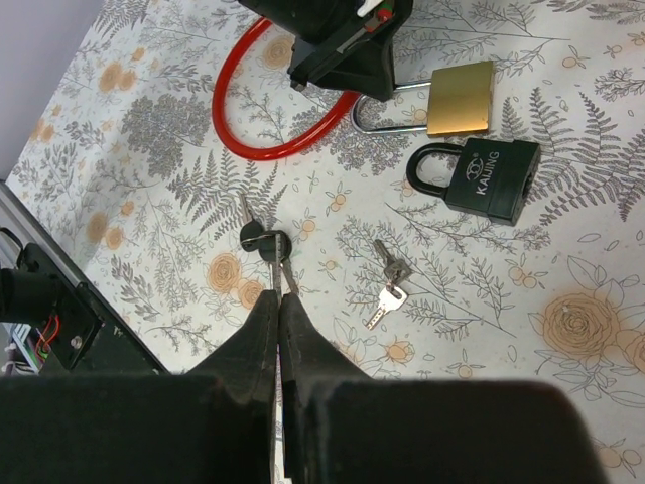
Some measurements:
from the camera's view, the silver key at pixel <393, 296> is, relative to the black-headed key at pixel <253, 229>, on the right.
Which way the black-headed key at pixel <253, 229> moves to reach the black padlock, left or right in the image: right.
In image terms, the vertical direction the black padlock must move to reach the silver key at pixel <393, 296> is down.
